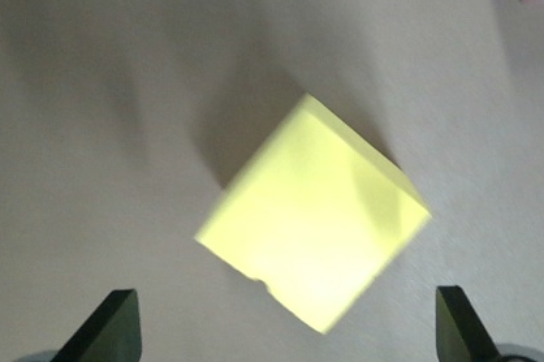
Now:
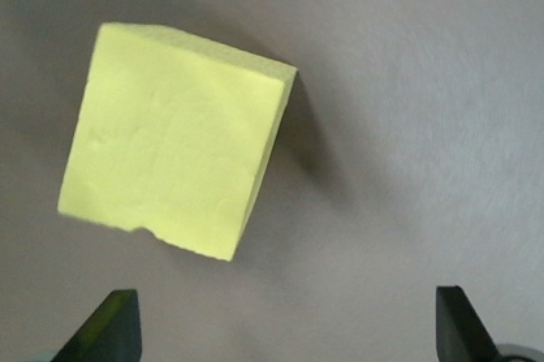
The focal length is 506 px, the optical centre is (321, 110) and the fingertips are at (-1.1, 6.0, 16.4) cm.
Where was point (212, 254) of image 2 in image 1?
[312, 325]
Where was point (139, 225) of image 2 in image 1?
[259, 278]
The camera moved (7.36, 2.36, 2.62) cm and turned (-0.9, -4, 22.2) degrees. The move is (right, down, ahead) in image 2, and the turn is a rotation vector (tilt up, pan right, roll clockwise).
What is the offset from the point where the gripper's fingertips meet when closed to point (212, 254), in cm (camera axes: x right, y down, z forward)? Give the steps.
Match in image 1: (312, 325)
Lens distortion: small
Without the rotation = (312, 325) rotated by (0.9, 4, -22.2) degrees = (427, 298)
Shift in x = 427 - 212 = 215 px
Pixels from centre = 427 - 321 = 106 px
Depth = (focal length * move right - pixels from centre * move ahead) / shift = (506 * 7.36 - 106 * 2.62) / 215 = (3724.16 - 277.72) / 215 = 3446.44 / 215 = 16.0 cm
Right of the camera = (x - centre x) * depth / focal length = (212 - 321) * 16.0 / 506 = -3.4 cm
Down from the camera = (y - centre y) * depth / focal length = (254 - 110) * 16.0 / 506 = 4.6 cm
Offset = (right, down, depth) - fingertips = (-3.4, 4.6, 16.0) - (-1.1, 6.0, 16.4) = (-2.3, -1.4, -0.4) cm
Between the fingers? maybe
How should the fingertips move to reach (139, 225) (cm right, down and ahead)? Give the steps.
Match in image 1: (259, 278)
Lens distortion: small
Without the rotation = (259, 278) rotated by (0.9, 4, -22.2) degrees = (360, 273)
Shift in x = 360 - 139 = 221 px
Pixels from centre = 360 - 321 = 39 px
Depth = (focal length * move right - pixels from centre * move ahead) / shift = (506 * 7.36 - 39 * 2.62) / 221 = (3724.16 - 102.18) / 221 = 3621.98 / 221 = 16.4 cm
Right of the camera = (x - centre x) * depth / focal length = (139 - 321) * 16.4 / 506 = -5.9 cm
Down from the camera = (y - centre y) * depth / focal length = (225 - 110) * 16.4 / 506 = 3.7 cm
Offset = (right, down, depth) - fingertips = (-5.9, 3.7, 16.4) - (-1.1, 6.0, 16.4) = (-4.8, -2.3, 0.0) cm
Between the fingers? no
